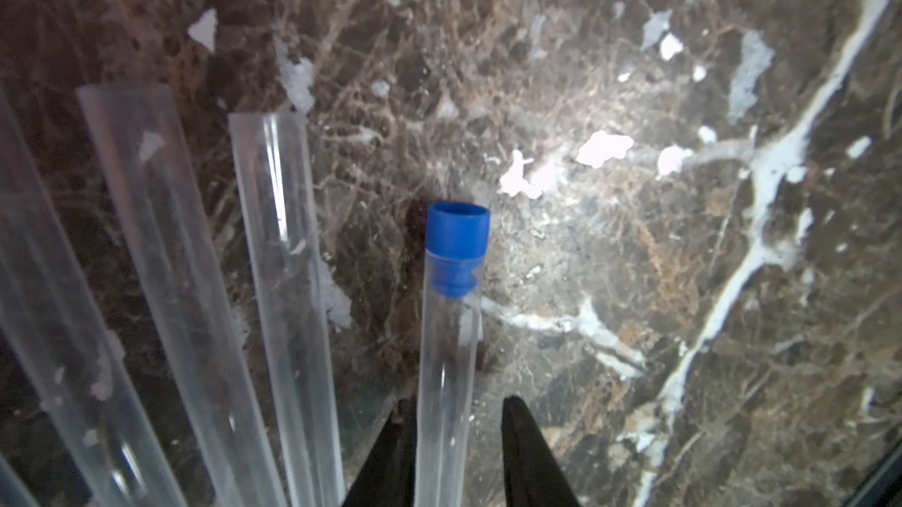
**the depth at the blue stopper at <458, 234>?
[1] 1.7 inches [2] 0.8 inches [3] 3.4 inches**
3

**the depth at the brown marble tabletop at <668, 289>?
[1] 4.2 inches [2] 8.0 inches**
1

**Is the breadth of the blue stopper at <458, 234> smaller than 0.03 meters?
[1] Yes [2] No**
1

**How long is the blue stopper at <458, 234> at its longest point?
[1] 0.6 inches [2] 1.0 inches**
2

